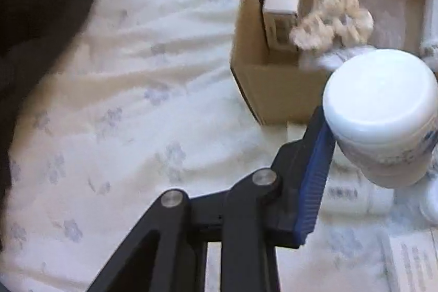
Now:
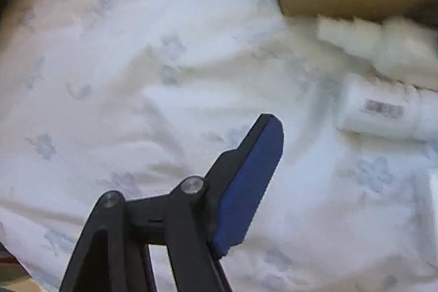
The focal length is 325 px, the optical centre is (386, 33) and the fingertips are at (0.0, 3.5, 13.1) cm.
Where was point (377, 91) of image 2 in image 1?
[335, 181]
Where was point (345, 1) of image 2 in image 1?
[305, 113]
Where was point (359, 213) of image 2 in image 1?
[335, 273]
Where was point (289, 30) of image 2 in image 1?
[265, 136]
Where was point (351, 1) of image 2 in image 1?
[310, 112]
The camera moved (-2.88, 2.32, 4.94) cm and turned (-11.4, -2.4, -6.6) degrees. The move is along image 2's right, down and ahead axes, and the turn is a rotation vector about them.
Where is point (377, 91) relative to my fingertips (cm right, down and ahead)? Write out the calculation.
In image 1: (335, 181)
Lens distortion: too large to triangulate
Depth ~ 17.5 cm
Right of the camera = (x - centre x) * depth / focal length = (377 - 386) * 17.5 / 325 = -0.5 cm
Down from the camera = (y - centre y) * depth / focal length = (91 - 33) * 17.5 / 325 = 3.1 cm
From the fingertips = (right, down, depth) - fingertips = (-0.5, 3.1, 17.5) - (0.0, 3.5, 13.1) = (-0.5, -0.4, 4.4) cm
Would the fingertips close on that exact spot? no
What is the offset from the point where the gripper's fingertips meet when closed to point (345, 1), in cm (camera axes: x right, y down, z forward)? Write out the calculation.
In image 1: (305, 113)
Lens distortion: too large to triangulate
Depth ~ 18.2 cm
Right of the camera = (x - centre x) * depth / focal length = (345 - 386) * 18.2 / 325 = -2.3 cm
Down from the camera = (y - centre y) * depth / focal length = (1 - 33) * 18.2 / 325 = -1.8 cm
From the fingertips = (right, down, depth) - fingertips = (-2.3, -1.8, 18.2) - (0.0, 3.5, 13.1) = (-2.3, -5.3, 5.1) cm
Would the fingertips close on that exact spot? no
